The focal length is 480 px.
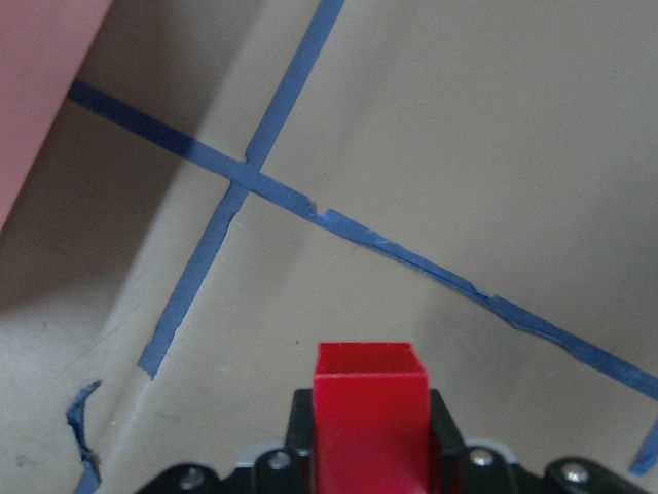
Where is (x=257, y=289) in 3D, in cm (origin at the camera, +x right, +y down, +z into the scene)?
(-3.5, 2.0, 22.7)

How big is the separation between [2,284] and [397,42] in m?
0.22

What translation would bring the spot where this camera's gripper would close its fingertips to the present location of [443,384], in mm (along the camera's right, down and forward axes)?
(42, 8, 70)

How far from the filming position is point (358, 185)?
0.739 ft

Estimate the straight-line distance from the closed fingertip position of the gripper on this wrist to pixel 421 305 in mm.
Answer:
81

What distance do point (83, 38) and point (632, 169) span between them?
26.3 cm

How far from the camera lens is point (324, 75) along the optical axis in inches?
8.77

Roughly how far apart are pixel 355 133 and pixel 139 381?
156mm

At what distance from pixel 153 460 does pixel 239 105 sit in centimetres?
17.5

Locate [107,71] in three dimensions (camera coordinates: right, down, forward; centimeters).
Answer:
(-10.4, -8.1, 22.1)

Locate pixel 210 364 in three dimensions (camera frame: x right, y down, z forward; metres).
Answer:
(-0.058, 0.056, 0.228)

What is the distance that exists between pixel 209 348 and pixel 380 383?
11.9cm

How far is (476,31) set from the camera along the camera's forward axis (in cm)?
22.3

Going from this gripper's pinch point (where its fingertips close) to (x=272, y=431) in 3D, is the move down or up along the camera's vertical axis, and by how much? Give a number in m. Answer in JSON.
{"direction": "down", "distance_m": 0.031}

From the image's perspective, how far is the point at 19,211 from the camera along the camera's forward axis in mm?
223

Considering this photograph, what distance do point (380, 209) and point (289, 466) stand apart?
0.454 ft

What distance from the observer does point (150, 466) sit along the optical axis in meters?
0.23

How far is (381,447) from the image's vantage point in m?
0.13

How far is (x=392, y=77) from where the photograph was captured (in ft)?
0.73

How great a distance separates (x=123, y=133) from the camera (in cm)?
22.3

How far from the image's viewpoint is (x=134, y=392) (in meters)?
0.23

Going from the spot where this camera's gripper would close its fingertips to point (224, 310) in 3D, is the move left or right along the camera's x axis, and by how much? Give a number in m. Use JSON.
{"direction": "left", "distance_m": 0.062}
